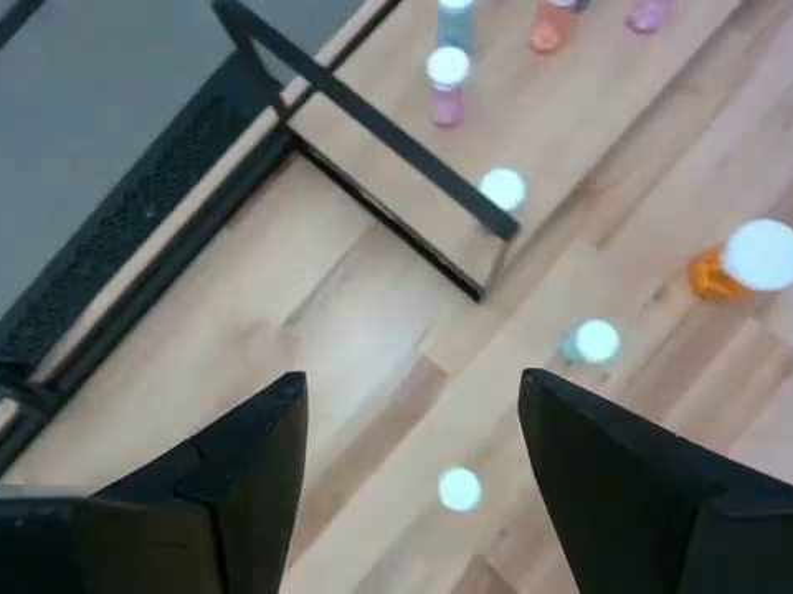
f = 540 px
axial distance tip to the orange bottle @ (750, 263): 225 millimetres
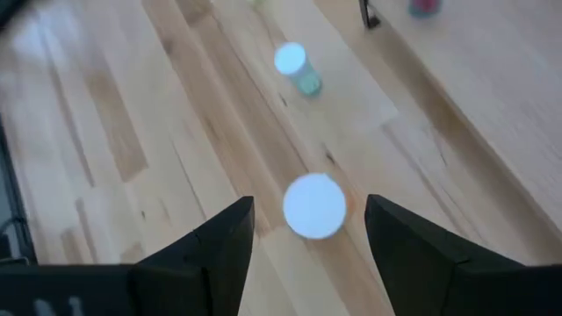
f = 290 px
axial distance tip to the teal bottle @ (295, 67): 137 millimetres
